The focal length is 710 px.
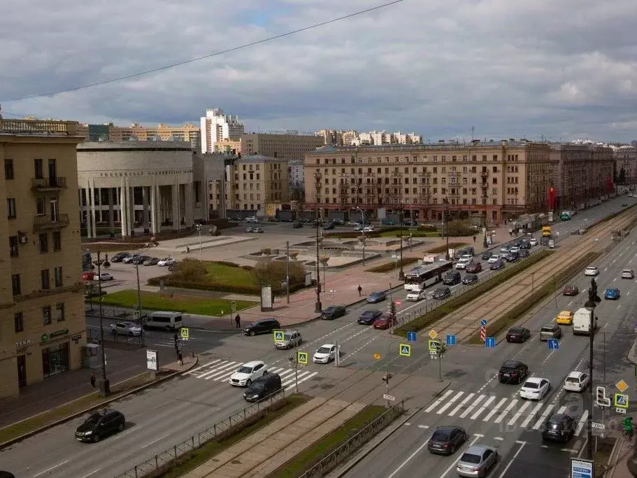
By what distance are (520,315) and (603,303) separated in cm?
1132

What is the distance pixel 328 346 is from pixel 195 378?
31.2 feet

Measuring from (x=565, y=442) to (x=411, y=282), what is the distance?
44927 millimetres

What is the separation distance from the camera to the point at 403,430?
117ft

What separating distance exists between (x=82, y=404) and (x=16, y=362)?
19.5 ft

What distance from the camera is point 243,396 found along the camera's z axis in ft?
137

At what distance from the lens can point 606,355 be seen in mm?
48697

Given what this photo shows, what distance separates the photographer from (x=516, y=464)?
101 ft

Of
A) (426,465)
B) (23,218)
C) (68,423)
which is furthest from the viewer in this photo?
(23,218)

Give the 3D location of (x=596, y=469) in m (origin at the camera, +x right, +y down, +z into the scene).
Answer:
(11.51, 9.57, 29.37)

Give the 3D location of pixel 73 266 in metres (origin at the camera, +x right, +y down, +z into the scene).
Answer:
(-17.27, 1.93, 50.65)

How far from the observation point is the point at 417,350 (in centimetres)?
5173

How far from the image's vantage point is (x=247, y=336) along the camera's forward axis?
190 feet

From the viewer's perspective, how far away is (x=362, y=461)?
3181 centimetres

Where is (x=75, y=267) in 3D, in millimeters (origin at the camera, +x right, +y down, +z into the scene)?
(-17192, 2029, 50710)

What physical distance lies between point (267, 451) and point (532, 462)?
11795mm

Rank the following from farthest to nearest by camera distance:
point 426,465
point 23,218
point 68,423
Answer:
point 23,218 > point 68,423 > point 426,465

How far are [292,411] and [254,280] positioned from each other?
41.5m

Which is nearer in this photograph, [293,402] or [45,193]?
[293,402]

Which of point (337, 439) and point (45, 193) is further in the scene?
point (45, 193)

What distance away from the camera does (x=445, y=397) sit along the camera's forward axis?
40.6m

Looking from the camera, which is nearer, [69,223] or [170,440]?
[170,440]

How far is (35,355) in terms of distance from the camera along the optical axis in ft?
153
